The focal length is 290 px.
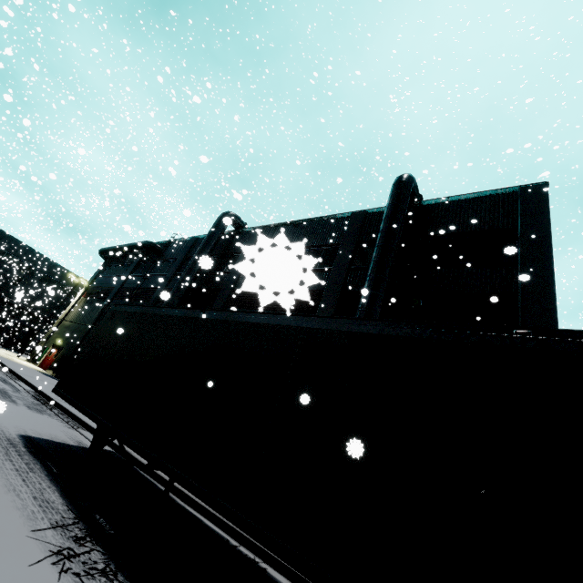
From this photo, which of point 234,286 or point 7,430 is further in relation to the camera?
point 234,286

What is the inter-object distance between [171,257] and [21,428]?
809 inches

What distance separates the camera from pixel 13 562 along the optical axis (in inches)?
129

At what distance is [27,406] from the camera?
11211mm

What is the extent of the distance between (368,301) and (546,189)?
24.3 feet

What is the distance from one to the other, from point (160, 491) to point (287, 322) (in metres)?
6.21

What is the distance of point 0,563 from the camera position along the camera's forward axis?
10.5 feet

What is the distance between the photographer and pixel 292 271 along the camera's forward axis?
67cm

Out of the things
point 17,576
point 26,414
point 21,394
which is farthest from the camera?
point 21,394

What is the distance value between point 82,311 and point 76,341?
5295 mm

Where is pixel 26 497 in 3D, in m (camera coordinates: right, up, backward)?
(-4.31, -3.36, -4.74)

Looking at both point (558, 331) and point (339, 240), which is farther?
point (339, 240)

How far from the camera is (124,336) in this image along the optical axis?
25.2ft

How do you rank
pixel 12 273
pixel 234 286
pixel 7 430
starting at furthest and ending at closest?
pixel 12 273 > pixel 234 286 > pixel 7 430

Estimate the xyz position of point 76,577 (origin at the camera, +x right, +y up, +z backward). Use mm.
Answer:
(-2531, -3380, -3439)

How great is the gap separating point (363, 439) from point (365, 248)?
13.6 m

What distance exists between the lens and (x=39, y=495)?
16.4ft

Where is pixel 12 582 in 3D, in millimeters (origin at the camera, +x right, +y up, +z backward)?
(-2885, -3007, -3012)

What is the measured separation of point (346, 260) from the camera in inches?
613

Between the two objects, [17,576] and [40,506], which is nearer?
[17,576]

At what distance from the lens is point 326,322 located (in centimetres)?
443

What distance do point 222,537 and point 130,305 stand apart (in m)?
6.35

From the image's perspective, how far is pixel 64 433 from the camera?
9.58 metres
